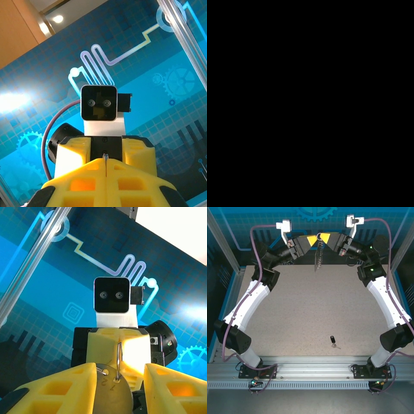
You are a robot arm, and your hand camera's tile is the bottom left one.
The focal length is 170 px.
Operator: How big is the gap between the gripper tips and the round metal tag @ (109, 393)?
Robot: 1.6 cm
